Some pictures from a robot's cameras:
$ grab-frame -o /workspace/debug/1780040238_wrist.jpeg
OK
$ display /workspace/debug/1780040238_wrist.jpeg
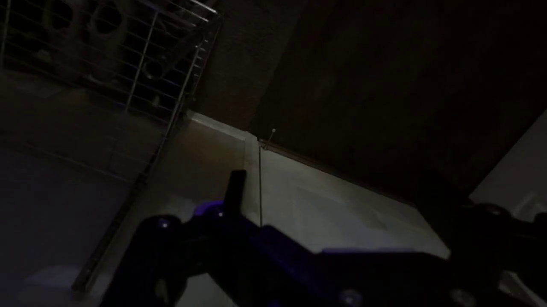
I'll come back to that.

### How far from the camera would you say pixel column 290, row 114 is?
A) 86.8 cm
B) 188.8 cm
A

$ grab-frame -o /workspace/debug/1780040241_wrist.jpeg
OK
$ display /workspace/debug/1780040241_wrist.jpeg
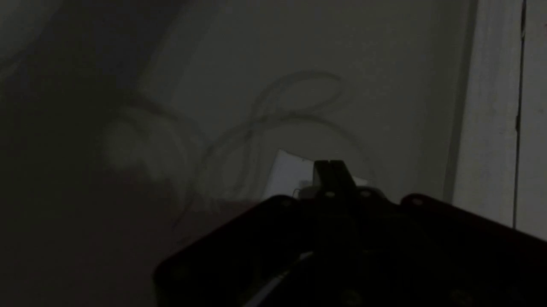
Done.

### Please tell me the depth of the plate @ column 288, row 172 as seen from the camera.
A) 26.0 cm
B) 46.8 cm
A

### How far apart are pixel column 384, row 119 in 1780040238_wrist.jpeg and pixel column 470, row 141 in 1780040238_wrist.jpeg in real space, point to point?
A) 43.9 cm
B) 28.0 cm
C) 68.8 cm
B

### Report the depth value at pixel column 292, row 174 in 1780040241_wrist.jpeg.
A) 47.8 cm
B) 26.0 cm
B

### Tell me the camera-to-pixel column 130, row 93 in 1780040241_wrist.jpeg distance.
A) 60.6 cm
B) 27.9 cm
B

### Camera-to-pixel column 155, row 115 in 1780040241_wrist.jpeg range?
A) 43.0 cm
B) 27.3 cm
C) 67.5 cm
B

